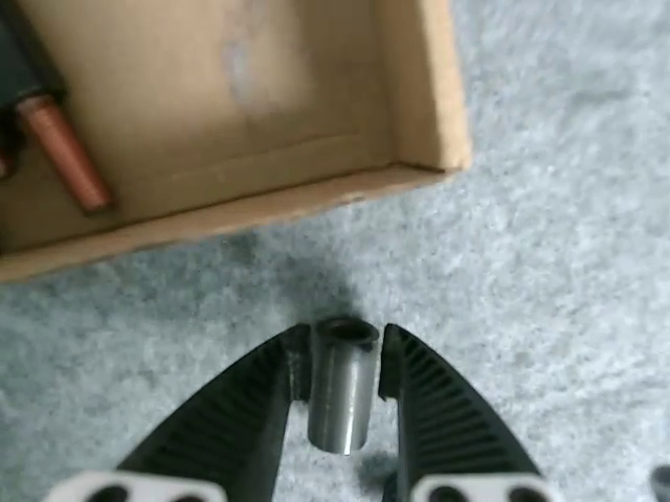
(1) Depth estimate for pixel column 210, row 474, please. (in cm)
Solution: 7.5 cm
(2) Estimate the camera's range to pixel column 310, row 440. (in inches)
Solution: 5.2 in
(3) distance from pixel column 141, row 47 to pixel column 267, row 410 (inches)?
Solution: 3.7 in
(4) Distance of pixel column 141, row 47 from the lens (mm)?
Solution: 119 mm
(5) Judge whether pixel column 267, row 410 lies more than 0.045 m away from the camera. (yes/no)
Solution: yes
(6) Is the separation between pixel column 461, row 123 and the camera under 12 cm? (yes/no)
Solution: yes
